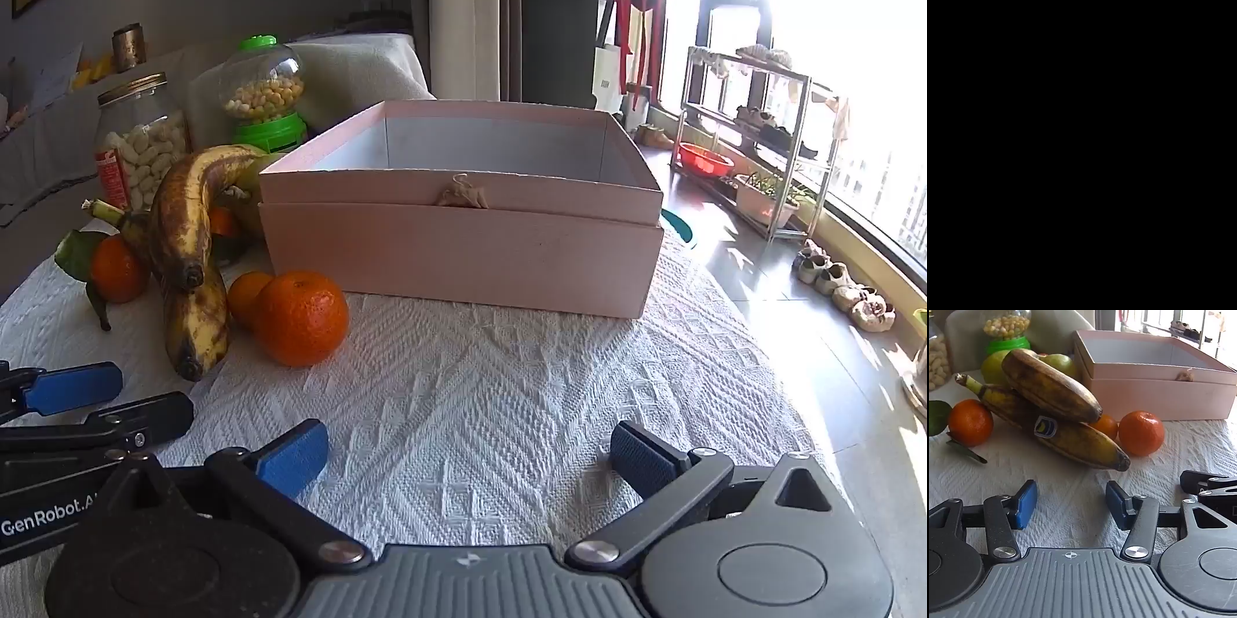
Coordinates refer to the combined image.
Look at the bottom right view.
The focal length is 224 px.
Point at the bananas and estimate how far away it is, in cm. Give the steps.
Pixel: (1058, 413)
Edge pixels: (1039, 407), (1062, 373)
Size in the image = √((1062 − 1039)² + (407 − 373)²) = 41 px
Actual size ≈ 3.3 cm
Distance = focal length × actual size / size in the image = 224 × 3.3 / 41 = 18.0 cm
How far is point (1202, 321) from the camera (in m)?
1.455
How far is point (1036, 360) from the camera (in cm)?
19.6
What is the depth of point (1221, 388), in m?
0.223
